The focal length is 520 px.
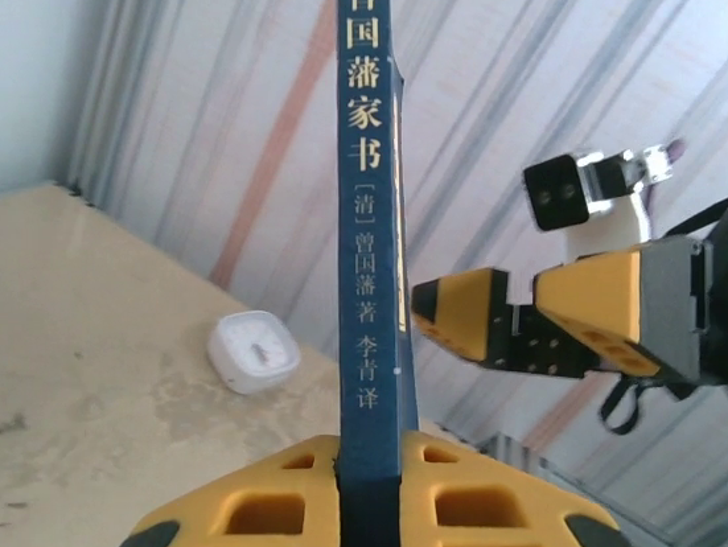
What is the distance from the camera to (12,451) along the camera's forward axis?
0.415 metres

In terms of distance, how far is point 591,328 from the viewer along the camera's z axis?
0.658ft

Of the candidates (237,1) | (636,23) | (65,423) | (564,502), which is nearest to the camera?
(564,502)

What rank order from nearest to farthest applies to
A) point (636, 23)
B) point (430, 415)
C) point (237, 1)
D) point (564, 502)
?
point (564, 502), point (636, 23), point (237, 1), point (430, 415)

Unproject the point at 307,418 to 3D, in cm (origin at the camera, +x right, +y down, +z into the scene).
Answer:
(-6.6, 16.8, 59.9)

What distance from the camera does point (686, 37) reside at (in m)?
0.538

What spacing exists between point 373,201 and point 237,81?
66.9cm

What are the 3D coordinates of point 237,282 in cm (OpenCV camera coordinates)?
(-19.4, 1.3, 78.6)

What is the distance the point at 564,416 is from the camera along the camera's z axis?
2.373 ft

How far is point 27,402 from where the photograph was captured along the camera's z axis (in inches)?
17.83

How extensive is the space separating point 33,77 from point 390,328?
2.605 feet

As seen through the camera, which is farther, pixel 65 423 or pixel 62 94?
pixel 62 94

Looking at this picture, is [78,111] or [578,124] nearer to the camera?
[578,124]

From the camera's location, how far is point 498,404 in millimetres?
743

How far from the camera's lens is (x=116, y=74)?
2.318 ft

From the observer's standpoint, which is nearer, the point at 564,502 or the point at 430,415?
the point at 564,502

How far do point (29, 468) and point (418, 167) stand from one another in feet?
1.675

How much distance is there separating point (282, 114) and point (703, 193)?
519 millimetres

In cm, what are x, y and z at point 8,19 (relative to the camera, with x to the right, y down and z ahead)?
(-42.0, -30.0, 59.7)

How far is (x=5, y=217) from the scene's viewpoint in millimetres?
626

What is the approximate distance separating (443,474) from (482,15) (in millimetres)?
611

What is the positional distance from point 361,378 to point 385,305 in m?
0.011

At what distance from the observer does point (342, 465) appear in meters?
0.076
